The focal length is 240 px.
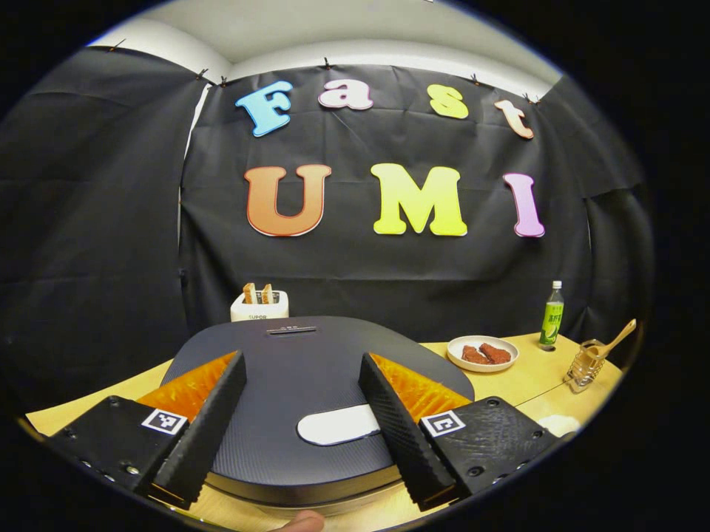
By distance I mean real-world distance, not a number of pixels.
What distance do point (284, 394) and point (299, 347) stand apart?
68mm

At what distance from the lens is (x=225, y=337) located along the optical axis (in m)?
0.18

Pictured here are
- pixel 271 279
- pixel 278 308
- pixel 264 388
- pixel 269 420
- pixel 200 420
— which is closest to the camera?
pixel 200 420

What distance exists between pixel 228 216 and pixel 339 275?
1.448 ft

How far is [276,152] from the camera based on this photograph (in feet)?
2.33

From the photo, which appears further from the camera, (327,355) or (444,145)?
(444,145)

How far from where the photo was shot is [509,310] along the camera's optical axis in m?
0.78

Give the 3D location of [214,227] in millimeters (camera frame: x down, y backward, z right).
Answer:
(-153, -696, -478)

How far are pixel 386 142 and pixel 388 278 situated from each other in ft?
1.74

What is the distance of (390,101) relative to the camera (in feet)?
2.31

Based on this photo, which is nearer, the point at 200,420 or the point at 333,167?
the point at 200,420

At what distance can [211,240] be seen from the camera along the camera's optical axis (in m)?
0.70

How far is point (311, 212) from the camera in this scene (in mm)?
713

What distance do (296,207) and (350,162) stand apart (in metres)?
0.26

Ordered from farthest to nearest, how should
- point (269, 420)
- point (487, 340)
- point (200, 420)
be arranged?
point (487, 340) → point (269, 420) → point (200, 420)

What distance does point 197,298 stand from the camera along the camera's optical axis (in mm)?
729

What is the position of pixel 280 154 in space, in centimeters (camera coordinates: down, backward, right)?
(-45.0, -71.1, -24.2)

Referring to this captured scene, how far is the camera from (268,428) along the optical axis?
0.09 meters

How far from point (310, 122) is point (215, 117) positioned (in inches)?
17.45

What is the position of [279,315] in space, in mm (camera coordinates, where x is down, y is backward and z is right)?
(109, -423, -140)

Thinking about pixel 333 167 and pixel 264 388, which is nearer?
pixel 264 388

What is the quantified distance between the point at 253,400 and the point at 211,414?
0.134 feet

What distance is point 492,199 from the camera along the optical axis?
28.62 inches
